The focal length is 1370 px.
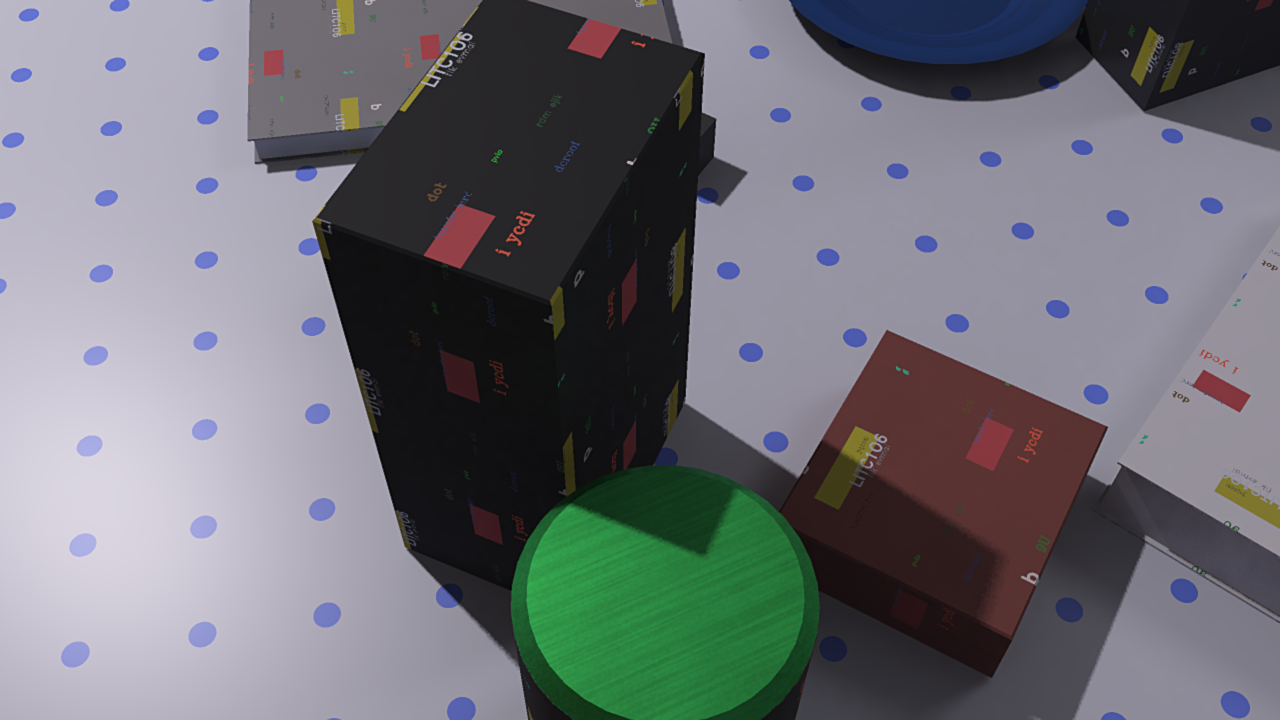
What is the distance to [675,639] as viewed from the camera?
0.318 meters

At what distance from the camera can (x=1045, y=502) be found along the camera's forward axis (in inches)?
16.99

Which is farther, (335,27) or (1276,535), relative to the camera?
(335,27)

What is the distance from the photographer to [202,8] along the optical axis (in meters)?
0.612

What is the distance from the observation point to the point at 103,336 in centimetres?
50.5

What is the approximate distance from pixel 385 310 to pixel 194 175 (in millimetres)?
250

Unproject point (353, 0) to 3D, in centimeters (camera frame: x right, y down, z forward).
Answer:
(-12.4, -15.6, 59.5)

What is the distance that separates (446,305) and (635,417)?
0.364 feet

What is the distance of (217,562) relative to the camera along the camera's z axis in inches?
17.77

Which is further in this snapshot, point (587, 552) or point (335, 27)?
point (335, 27)

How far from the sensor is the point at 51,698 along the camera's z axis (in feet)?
1.390

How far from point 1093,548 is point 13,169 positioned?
43.9 cm

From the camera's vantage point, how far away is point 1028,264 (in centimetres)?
52.7

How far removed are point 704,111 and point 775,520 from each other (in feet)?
0.915

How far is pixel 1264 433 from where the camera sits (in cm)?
44.6

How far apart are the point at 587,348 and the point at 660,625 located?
7.3 centimetres

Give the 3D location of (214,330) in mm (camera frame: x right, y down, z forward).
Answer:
(-158, -11, 507)

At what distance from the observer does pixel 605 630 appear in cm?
31.9

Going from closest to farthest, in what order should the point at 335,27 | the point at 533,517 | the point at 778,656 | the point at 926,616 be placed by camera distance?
the point at 778,656 < the point at 533,517 < the point at 926,616 < the point at 335,27

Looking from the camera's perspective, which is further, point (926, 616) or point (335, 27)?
point (335, 27)

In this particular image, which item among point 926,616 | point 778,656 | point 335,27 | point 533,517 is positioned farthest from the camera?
point 335,27

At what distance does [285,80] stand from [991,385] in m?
0.311

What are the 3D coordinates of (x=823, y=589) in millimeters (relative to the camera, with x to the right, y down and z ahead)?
(59, 74, 443)
